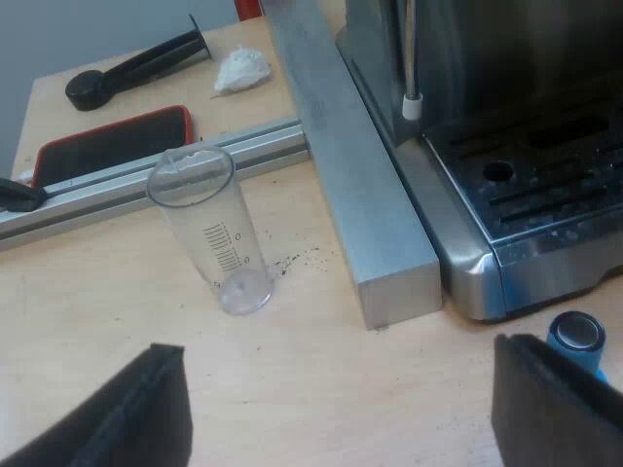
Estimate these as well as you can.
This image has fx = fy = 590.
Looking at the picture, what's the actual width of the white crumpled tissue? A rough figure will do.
0.05 m
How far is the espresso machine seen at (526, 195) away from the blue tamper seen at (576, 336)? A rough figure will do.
0.11 m
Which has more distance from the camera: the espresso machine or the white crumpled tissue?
The white crumpled tissue
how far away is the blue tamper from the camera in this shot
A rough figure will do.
0.28 m
